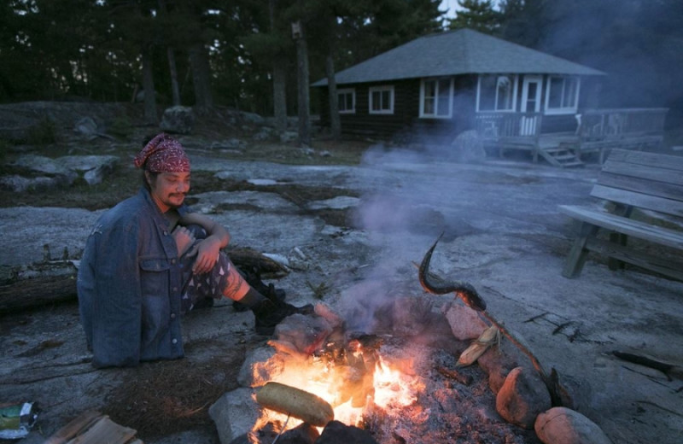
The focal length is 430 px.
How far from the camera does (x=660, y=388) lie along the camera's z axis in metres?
2.39

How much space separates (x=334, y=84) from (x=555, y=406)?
58.0 feet

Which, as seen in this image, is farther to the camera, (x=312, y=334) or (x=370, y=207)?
(x=370, y=207)

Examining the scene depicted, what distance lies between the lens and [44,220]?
17.9ft

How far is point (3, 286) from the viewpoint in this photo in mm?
3148

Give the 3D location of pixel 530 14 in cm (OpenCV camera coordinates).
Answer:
(1162, -1272, 2645)

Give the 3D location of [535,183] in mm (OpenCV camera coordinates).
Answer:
(4191, -838, 9289)

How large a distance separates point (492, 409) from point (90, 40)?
58.2 feet

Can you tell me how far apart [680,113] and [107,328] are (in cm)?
2836

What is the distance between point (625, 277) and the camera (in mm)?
4051

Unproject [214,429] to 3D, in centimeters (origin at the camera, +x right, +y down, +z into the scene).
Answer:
(-60, 98, 203)

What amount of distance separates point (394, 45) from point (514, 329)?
1084 inches

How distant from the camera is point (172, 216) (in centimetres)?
278

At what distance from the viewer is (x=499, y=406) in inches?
80.6

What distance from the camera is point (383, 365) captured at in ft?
7.77

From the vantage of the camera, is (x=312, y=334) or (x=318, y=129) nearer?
(x=312, y=334)

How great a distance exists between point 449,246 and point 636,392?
2.58 m

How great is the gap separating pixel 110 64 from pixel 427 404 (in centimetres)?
2377

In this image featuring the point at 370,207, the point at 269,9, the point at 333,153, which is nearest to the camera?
the point at 370,207

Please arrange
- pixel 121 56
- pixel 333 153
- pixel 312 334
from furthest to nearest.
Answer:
pixel 121 56
pixel 333 153
pixel 312 334

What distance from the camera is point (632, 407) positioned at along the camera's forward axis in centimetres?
224

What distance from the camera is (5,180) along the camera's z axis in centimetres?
692

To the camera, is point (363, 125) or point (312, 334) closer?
point (312, 334)
